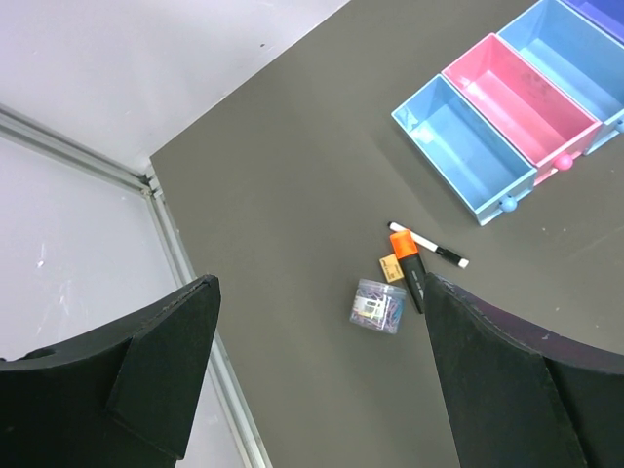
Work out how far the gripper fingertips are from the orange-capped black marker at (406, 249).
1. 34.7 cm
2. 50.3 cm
1
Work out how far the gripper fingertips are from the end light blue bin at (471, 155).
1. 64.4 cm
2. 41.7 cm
2
